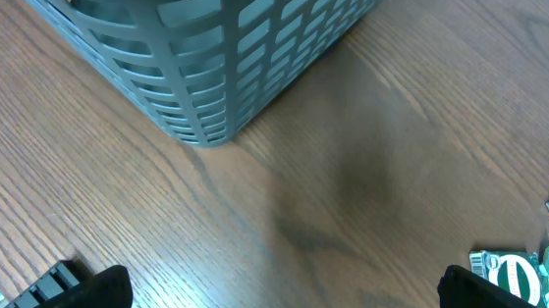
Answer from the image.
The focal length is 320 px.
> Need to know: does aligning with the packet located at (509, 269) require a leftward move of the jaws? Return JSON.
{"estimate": false}
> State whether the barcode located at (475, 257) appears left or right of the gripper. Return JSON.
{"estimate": "right"}
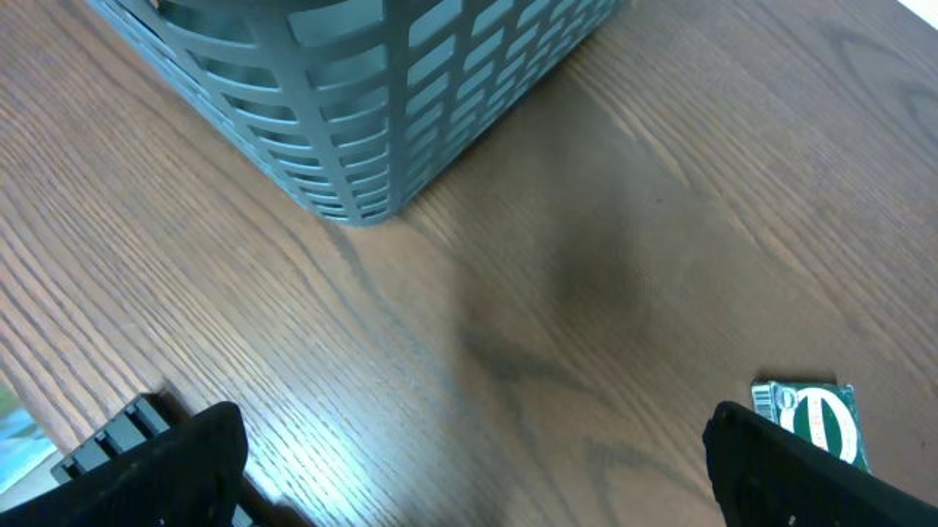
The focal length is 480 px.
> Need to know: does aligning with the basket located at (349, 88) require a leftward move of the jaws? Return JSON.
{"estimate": true}
